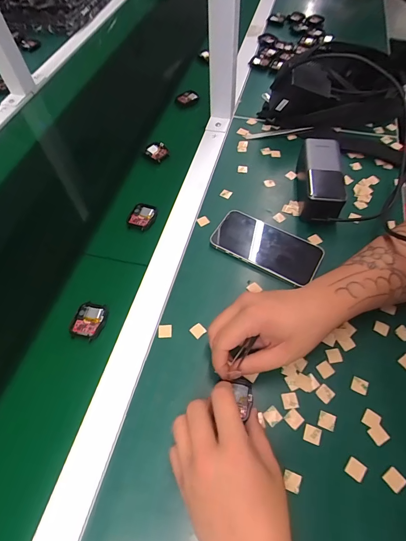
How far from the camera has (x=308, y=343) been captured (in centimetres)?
30.3

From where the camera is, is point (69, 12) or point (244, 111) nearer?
point (244, 111)

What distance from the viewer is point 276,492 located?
0.243 meters

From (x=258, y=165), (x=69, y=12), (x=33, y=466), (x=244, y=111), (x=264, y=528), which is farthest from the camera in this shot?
(x=69, y=12)

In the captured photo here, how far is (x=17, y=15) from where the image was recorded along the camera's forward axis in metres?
0.852

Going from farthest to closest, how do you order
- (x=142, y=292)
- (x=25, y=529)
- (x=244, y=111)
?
1. (x=142, y=292)
2. (x=244, y=111)
3. (x=25, y=529)

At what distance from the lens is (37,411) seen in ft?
1.533

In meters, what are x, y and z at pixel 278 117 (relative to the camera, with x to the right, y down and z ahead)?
(0.139, -0.283, 0.573)

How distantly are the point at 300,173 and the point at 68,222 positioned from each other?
693 millimetres

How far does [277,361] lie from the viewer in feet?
1.004

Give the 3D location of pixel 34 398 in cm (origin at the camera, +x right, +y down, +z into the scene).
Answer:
(-25.7, 19.5, 47.4)

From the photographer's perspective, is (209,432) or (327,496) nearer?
(209,432)

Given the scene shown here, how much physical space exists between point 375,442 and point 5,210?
0.903 m

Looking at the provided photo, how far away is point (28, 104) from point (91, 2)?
0.438 metres

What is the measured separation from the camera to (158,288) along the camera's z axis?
73.3cm

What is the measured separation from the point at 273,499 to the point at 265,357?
11.3 cm

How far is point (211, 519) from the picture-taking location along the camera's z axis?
0.233 m

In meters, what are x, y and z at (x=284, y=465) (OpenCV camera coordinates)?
(0.079, 0.189, 0.301)

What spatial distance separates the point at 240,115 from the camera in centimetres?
60.2

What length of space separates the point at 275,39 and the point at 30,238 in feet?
2.682

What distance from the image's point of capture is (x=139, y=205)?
1.568ft

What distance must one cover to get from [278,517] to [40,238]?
876 mm

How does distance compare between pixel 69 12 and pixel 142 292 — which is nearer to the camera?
pixel 142 292
